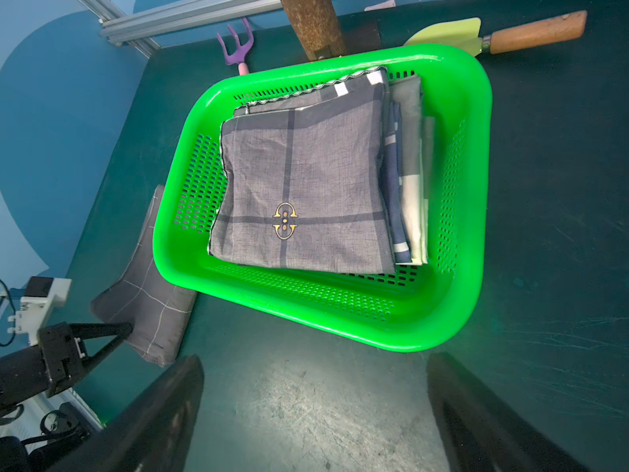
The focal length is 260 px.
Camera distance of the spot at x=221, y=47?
21.3 inches
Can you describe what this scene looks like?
A bright green plastic basket holding folded grey and blue cloths sits on a dark green surface. Another grey cloth lies to its left, next to a black robotic gripper, and a purple fork-like tool and a tool with a yellow-green blade and wooden handle lie near the top. Two dark, blurry gripper fingers show at the bottom edge.
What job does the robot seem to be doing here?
Putting folded cloths in a basket
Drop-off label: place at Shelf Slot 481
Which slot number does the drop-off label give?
The label gives shelf slot 481.
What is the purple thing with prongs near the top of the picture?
It looks like a small hand fork, the kind used for gardening.
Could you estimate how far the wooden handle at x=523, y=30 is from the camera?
11.7 inches
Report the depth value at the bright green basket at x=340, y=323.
8.9 inches
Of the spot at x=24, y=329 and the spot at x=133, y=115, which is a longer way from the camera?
The spot at x=133, y=115
